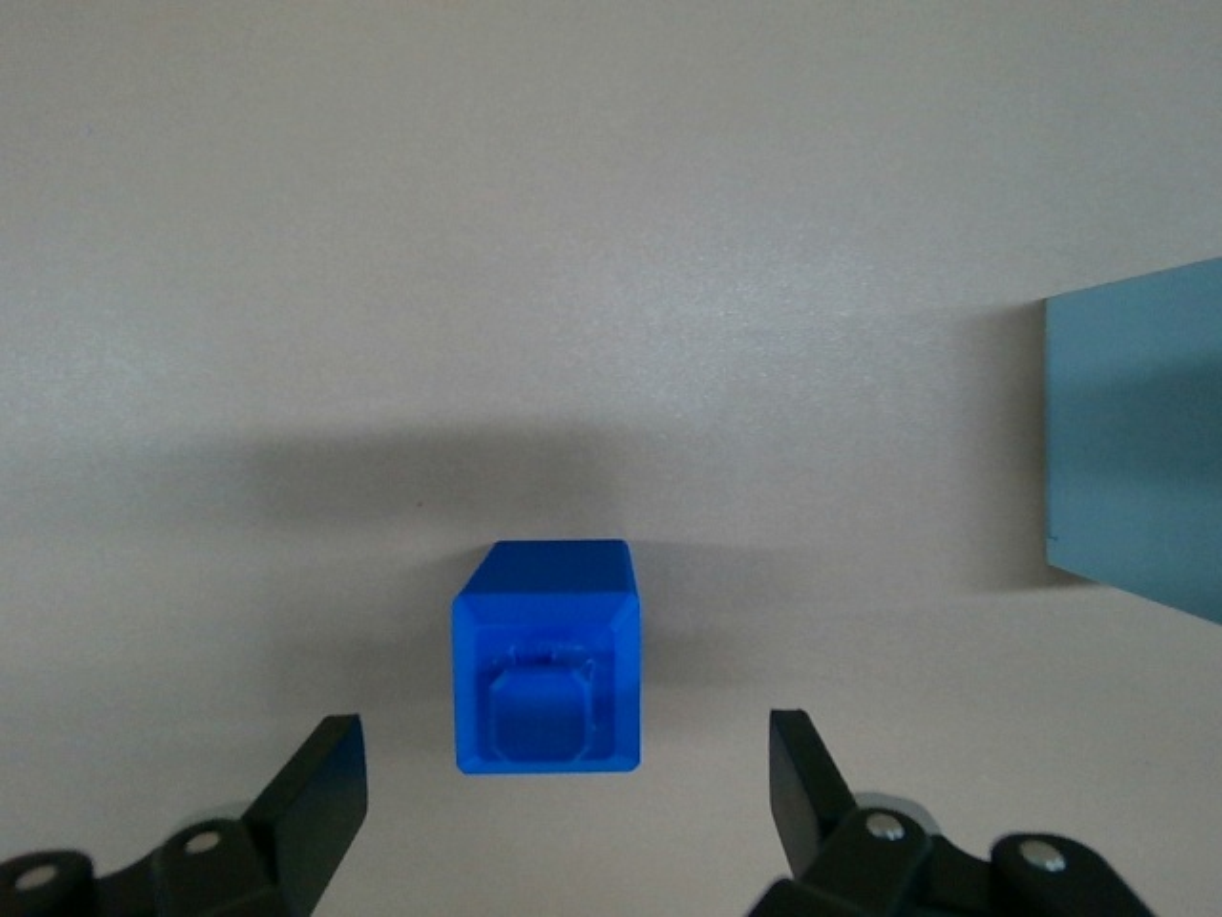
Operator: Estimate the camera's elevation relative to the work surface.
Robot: Around 24.4 centimeters.
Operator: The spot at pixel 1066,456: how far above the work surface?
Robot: Around 1.8 centimeters.
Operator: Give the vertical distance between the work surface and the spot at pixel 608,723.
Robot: Around 7.0 centimeters.
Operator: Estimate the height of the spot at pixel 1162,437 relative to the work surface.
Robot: Around 5.7 centimeters.
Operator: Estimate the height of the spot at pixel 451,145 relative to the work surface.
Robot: Around 0.0 centimeters.
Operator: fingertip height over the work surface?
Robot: Around 9.3 centimeters.
